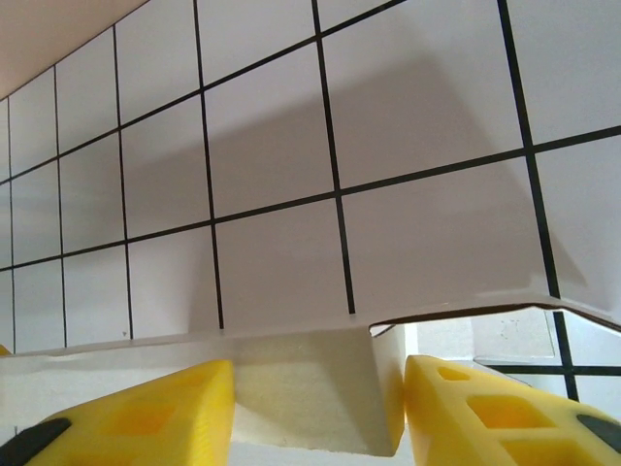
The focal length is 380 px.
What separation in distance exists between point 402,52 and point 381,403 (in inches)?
7.58

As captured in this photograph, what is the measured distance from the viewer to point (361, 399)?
8.0cm

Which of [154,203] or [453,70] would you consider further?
[154,203]

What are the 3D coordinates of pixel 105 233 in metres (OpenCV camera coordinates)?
(-0.182, -0.003, 0.338)

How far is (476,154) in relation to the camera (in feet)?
0.62

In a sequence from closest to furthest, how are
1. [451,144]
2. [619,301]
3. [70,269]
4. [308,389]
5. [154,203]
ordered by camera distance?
[308,389]
[619,301]
[451,144]
[154,203]
[70,269]

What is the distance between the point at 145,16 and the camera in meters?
0.32

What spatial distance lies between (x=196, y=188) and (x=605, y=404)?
265mm

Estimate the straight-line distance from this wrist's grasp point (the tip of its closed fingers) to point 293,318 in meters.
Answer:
0.15

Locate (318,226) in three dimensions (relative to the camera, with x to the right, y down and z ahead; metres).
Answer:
(0.005, -0.006, 0.232)

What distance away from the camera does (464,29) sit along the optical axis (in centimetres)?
19.4

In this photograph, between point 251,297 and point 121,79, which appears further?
point 121,79

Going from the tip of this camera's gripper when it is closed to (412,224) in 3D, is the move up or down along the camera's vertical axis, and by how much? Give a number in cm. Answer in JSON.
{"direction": "up", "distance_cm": 4.1}

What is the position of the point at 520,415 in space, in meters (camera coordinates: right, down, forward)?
(0.038, 0.032, 0.068)

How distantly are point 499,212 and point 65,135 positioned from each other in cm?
39.6

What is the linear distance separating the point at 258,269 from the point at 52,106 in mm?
311

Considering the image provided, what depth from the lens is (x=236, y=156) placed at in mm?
266

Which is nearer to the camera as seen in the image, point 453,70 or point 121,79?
point 453,70

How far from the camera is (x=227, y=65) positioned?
27.4 cm

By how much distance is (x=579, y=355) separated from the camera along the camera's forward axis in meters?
0.17

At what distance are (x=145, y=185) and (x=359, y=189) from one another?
0.621 feet

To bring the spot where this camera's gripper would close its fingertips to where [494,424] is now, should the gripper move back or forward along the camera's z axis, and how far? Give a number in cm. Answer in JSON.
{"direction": "back", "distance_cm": 2.1}

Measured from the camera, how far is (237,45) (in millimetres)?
270

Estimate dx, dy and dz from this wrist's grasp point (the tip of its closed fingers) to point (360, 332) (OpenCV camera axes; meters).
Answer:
(0.008, -0.015, -0.014)

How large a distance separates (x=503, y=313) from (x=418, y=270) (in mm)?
44

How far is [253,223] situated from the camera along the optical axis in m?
0.26

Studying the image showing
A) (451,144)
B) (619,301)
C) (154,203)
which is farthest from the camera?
(154,203)
